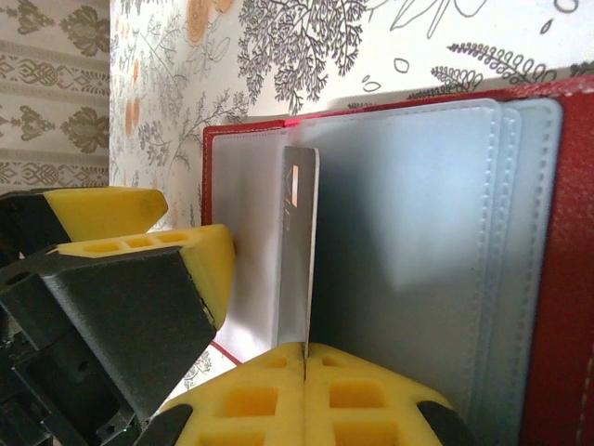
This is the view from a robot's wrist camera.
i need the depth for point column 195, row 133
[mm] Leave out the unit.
212
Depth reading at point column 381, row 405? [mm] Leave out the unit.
70
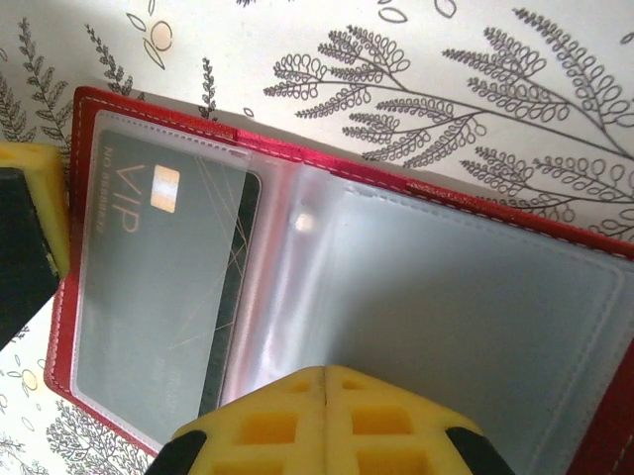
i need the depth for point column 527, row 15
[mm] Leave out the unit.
70
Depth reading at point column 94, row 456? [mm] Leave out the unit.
147
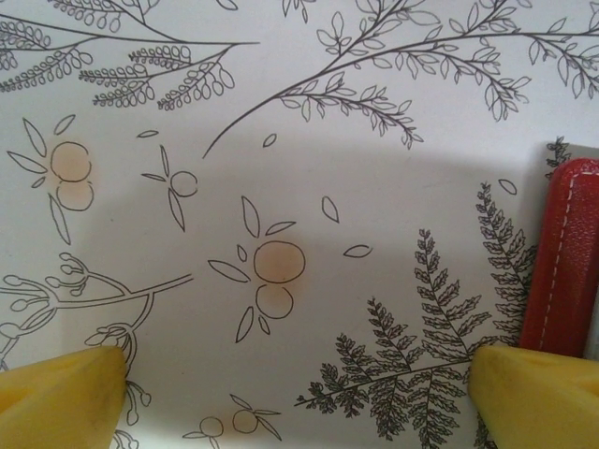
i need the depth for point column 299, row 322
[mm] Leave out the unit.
92
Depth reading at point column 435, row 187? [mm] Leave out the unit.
88
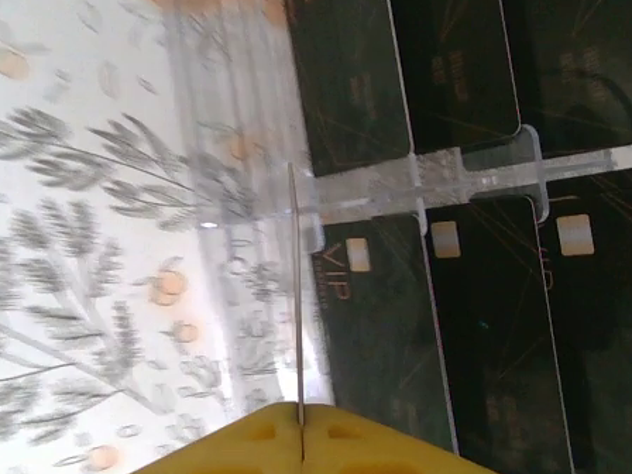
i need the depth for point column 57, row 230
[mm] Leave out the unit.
198
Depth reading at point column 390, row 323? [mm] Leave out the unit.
177
